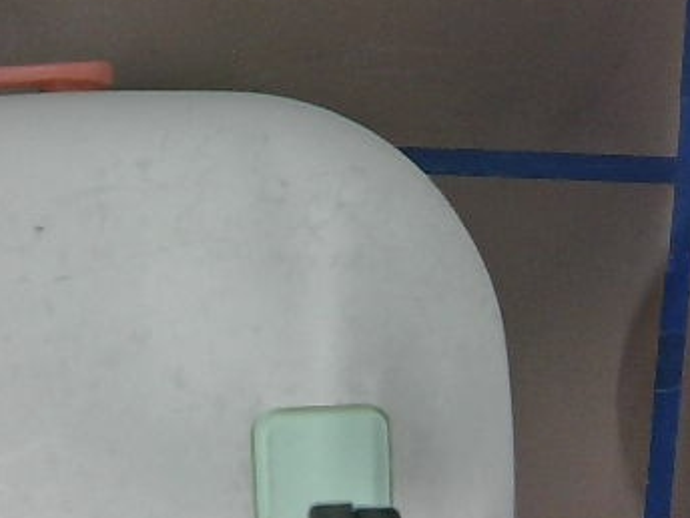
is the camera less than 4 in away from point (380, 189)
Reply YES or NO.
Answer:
NO
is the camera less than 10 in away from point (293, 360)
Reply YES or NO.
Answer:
YES
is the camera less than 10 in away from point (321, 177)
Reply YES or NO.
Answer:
YES
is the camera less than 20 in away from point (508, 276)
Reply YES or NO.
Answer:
YES
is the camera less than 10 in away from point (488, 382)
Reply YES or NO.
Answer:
YES
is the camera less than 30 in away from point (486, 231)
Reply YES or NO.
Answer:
YES
